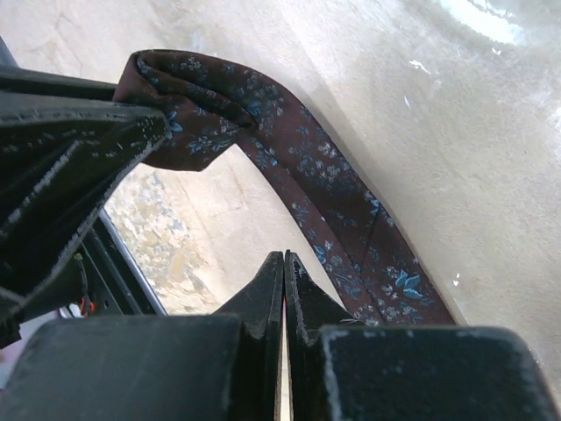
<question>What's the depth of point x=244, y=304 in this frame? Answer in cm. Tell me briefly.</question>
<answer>From where the picture was taken, point x=244, y=304 is about 8.7 cm away.</answer>
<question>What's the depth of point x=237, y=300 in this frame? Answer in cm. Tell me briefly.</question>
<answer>From where the picture was taken, point x=237, y=300 is about 9.0 cm away.</answer>
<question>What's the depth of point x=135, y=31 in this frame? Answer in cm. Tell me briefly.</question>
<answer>From where the picture was taken, point x=135, y=31 is about 24.3 cm away.</answer>
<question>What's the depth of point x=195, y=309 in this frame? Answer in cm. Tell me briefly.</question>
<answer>From where the picture was taken, point x=195, y=309 is about 27.4 cm away.</answer>
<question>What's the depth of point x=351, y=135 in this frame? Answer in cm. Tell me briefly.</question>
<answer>From where the picture was taken, point x=351, y=135 is about 17.6 cm away.</answer>
